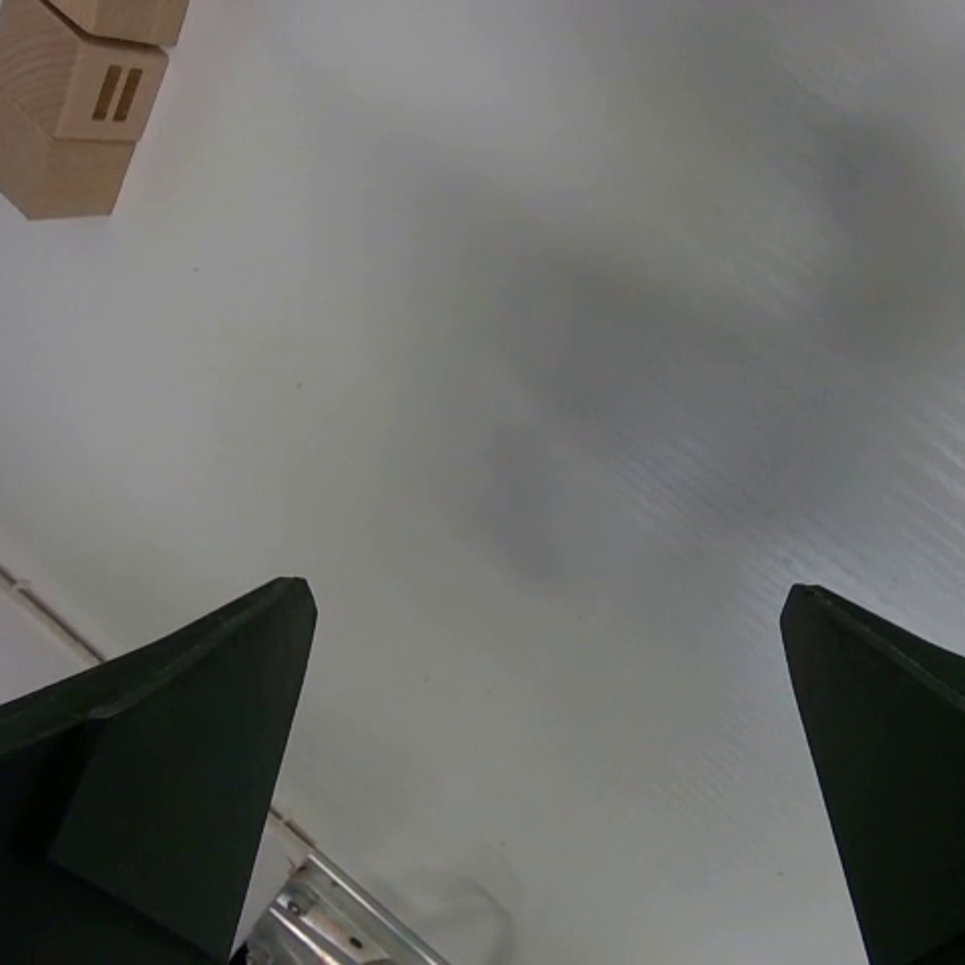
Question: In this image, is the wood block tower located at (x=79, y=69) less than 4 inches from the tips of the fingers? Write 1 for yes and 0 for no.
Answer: 0

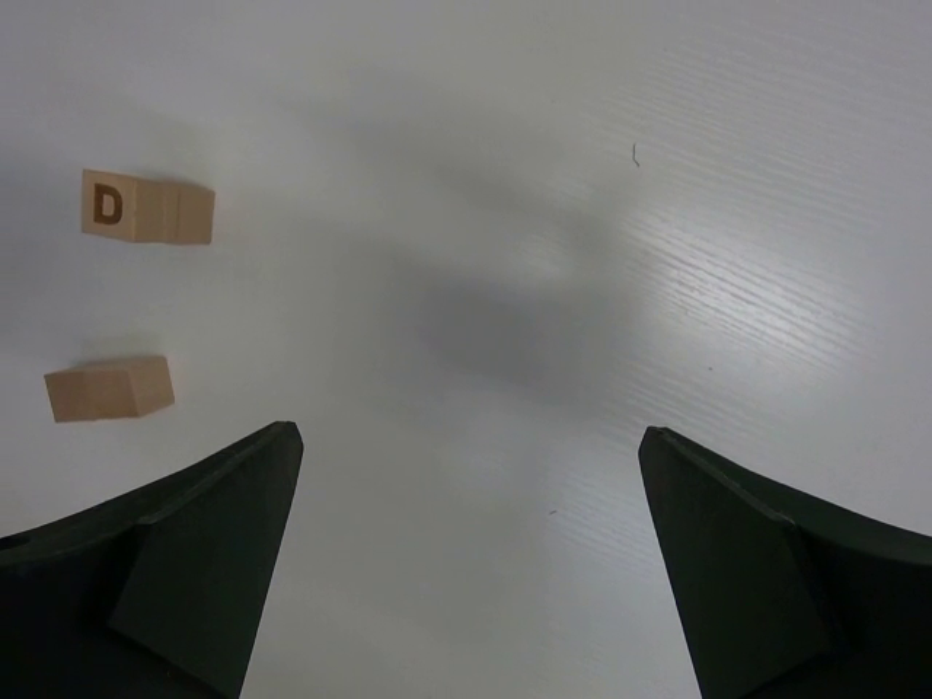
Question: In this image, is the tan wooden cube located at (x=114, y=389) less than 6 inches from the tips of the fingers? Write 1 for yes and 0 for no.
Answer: 0

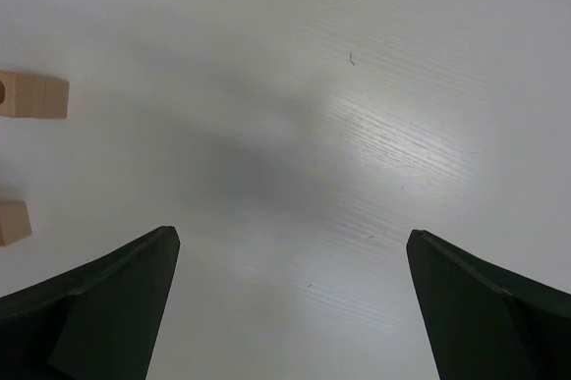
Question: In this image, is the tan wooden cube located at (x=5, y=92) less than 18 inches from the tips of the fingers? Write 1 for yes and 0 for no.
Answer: 1

